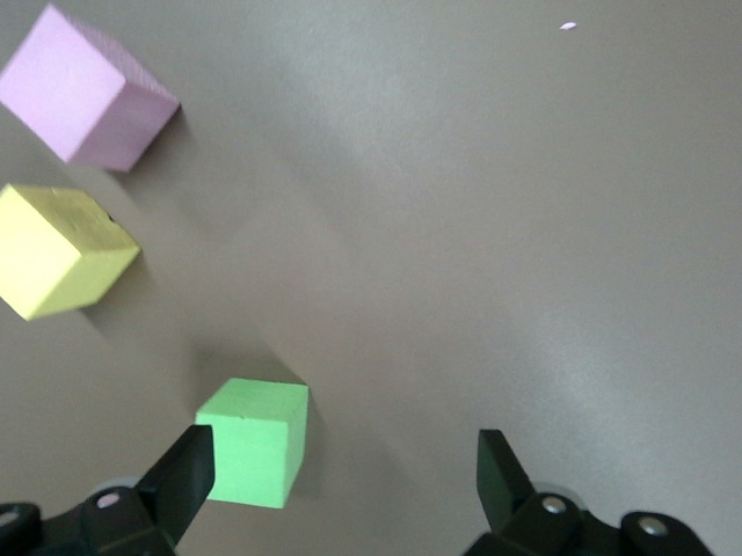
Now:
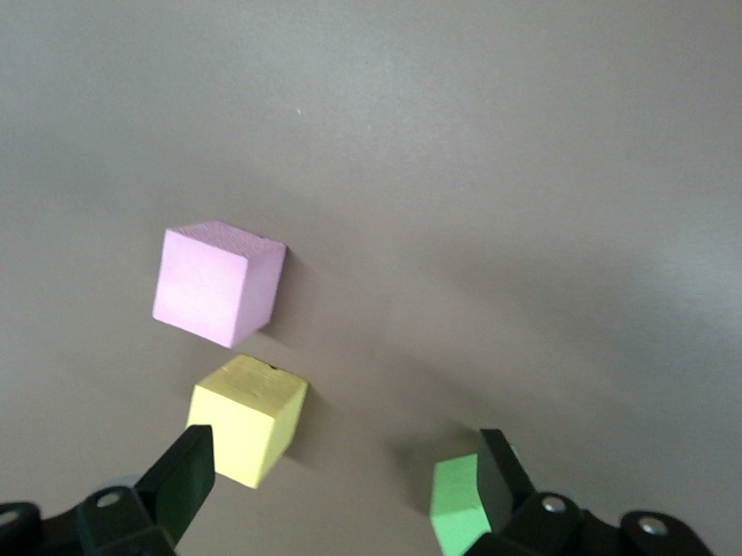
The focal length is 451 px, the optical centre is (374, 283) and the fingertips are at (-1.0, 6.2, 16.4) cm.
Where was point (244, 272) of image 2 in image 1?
[116, 91]
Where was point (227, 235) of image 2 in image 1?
[120, 57]
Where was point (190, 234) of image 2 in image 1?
[76, 27]
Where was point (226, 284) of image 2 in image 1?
[91, 94]
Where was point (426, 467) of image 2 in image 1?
[219, 377]
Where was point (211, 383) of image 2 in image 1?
[29, 193]
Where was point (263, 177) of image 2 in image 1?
[187, 25]
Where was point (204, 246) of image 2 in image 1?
[85, 45]
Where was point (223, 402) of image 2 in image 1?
[34, 215]
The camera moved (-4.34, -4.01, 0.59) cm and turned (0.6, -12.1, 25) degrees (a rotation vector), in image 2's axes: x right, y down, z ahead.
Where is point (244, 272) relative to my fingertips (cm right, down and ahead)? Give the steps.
Match in image 1: (116, 91)
Lens distortion: small
Corrected for the turn = (116, 91) rotated by (-0.6, 12.1, -25) degrees = (180, 210)
Shift in x = 180 - 244 = -64 px
Pixels from centre = 180 - 374 = -194 px
Depth = (focal length * move right - pixels from centre * move ahead) / shift = (451 * (-4.34) - (-194) * 0.59) / (-64) = (-1957.34 - (-114.46)) / (-64) = -1842.88 / (-64) = 28.8 cm
Right of the camera = (x - centre x) * depth / focal length = (244 - 374) * 28.8 / 451 = -8.3 cm
Down from the camera = (y - centre y) * depth / focal length = (272 - 283) * 28.8 / 451 = -0.7 cm
From the fingertips = (right, down, depth) - fingertips = (-8.3, -0.7, 28.8) - (-1.0, 6.2, 16.4) = (-7.3, -6.9, 12.4) cm
Is that point where the fingertips would close? no
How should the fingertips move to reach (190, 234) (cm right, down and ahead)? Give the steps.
Match in image 1: (76, 27)
Lens distortion: small
Corrected for the turn = (76, 27) rotated by (-0.6, 12.1, -25) degrees = (130, 176)
Shift in x = 130 - 190 = -60 px
Pixels from centre = 130 - 374 = -244 px
Depth = (focal length * move right - pixels from centre * move ahead) / shift = (451 * (-4.34) - (-244) * 0.59) / (-60) = (-1957.34 - (-143.96)) / (-60) = -1813.38 / (-60) = 30.2 cm
Right of the camera = (x - centre x) * depth / focal length = (190 - 374) * 30.2 / 451 = -12.3 cm
Down from the camera = (y - centre y) * depth / focal length = (234 - 283) * 30.2 / 451 = -3.3 cm
From the fingertips = (right, down, depth) - fingertips = (-12.3, -3.3, 30.2) - (-1.0, 6.2, 16.4) = (-11.3, -9.5, 13.8) cm
Is that point where the fingertips would close? no
